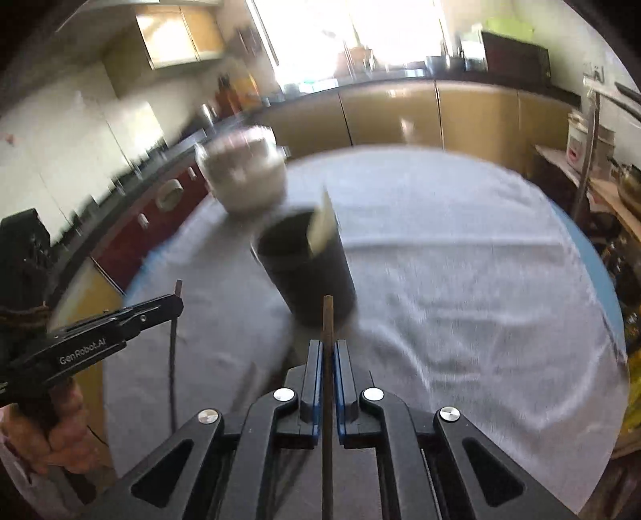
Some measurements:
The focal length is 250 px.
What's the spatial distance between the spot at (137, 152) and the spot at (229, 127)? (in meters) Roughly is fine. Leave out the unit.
0.60
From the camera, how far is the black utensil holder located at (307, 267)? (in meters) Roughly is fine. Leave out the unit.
0.19
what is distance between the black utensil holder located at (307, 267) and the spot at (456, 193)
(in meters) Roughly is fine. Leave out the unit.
0.32
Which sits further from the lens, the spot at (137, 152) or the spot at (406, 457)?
spot at (137, 152)
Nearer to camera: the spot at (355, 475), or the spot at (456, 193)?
spot at (355, 475)
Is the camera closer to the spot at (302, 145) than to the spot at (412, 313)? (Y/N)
N
